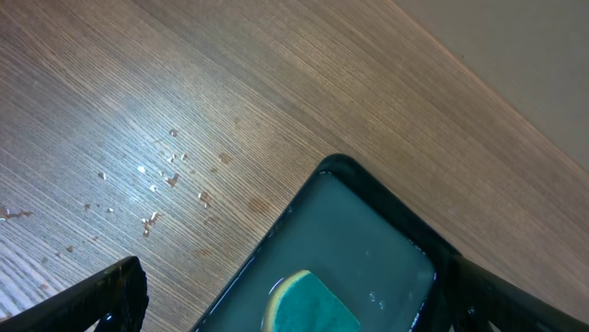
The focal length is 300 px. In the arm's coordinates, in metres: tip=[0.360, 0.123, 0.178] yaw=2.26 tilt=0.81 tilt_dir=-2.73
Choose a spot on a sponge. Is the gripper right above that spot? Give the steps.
Sponge: at (308, 304)
Spot straight below the gripper: (236, 265)
Gap right in the picture ≈ 0.058 m
Gap up in the picture ≈ -0.031 m
Picture right, in the arm's axes = (cos(yaw), sin(yaw)) = (cos(2.26), sin(2.26)) = (-0.636, 0.772)
Picture up, in the arm's axes = (-sin(yaw), cos(yaw)) = (-0.772, -0.636)
Move = gap right × picture right + gap up × picture up = 0.058 × (-0.636, 0.772) + (-0.031) × (-0.772, -0.636) = (-0.013, 0.064) m
New position = tip + move = (0.360, 0.123) + (-0.013, 0.064) = (0.347, 0.187) m
Length of the move = √((-0.013)² + 0.064²) = 0.065 m
Lined up (within 0.02 m)? 0.065 ≥ 0.02, so no
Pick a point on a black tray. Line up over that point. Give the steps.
Black tray: at (369, 184)
Spot straight below the gripper: (236, 265)
Gap right in the picture ≈ 0.127 m
Gap up in the picture ≈ 0.079 m
Picture right, in the arm's axes = (cos(yaw), sin(yaw)) = (cos(2.26), sin(2.26)) = (-0.636, 0.772)
Picture up, in the arm's axes = (-sin(yaw), cos(yaw)) = (-0.772, -0.636)
Move = gap right × picture right + gap up × picture up = 0.127 × (-0.636, 0.772) + 0.079 × (-0.772, -0.636) = (-0.142, 0.048) m
New position = tip + move = (0.360, 0.123) + (-0.142, 0.048) = (0.218, 0.171) m
Length of the move = √((-0.142)² + 0.048²) = 0.150 m
Lined up already (within 0.02 m)? 0.150 ≥ 0.02, so no
